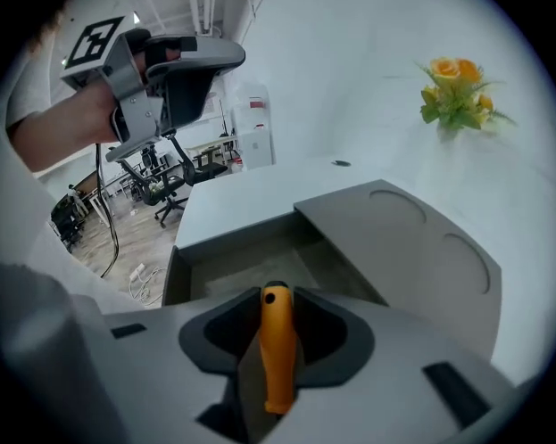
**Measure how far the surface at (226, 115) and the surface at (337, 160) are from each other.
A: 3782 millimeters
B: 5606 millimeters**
A

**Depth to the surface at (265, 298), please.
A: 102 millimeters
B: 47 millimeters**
A

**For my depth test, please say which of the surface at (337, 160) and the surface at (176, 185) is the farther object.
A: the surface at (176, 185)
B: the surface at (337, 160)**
A

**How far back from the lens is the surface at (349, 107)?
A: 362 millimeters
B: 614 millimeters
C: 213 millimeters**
A

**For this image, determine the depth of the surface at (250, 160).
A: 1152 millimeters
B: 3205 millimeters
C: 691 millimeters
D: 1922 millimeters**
A

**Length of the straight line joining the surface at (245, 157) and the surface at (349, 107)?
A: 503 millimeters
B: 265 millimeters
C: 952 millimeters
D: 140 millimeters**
C

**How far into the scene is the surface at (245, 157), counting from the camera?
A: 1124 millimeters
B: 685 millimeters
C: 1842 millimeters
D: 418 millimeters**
A

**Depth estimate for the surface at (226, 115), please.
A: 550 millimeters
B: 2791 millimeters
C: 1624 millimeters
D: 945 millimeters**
B

